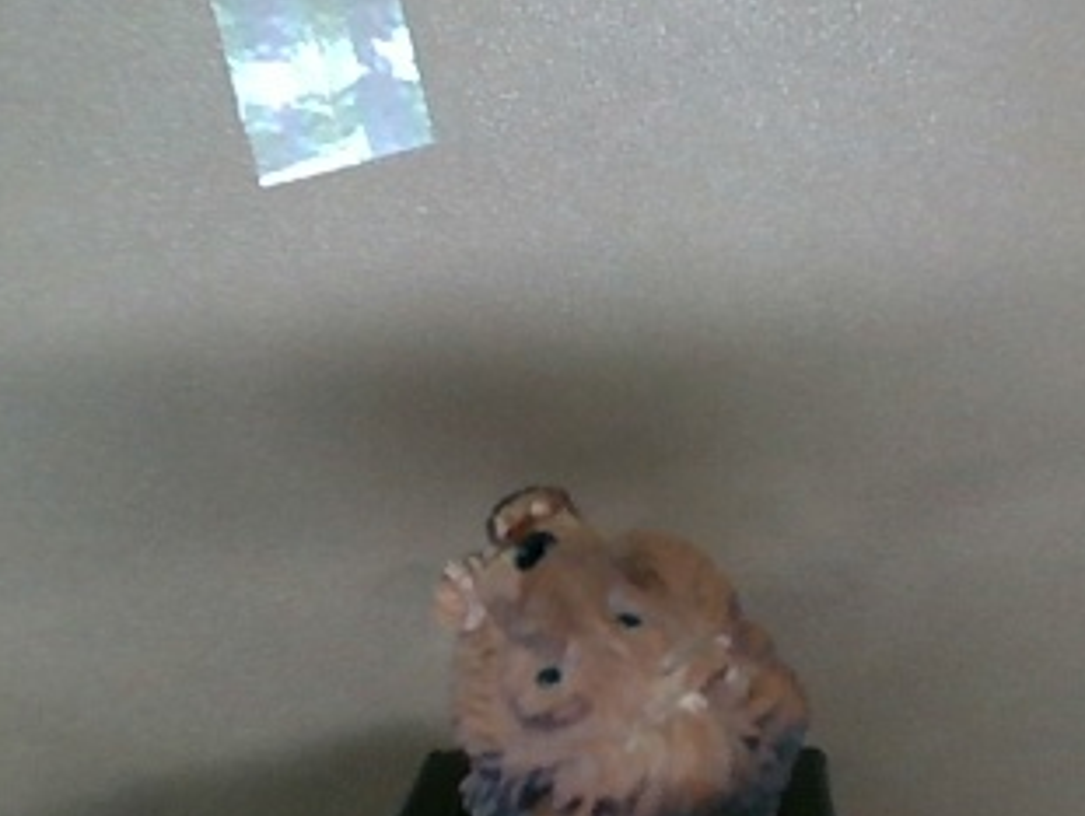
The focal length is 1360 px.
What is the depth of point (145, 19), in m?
0.174
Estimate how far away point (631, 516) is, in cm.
18.7
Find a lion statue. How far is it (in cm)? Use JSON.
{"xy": [614, 705], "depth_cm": 12.3}
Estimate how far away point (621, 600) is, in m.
0.131
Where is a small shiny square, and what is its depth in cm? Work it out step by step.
Location: (313, 61)
Endpoints: (228, 78), (408, 33)
Size in the image = sqrt((408 - 228)**2 + (78 - 33)**2) = 186 px
Real size ~ 2.4 cm
Distance from the camera = focal length * real size / size in the image = 1360 * 2.4 / 186 = 17.5 cm
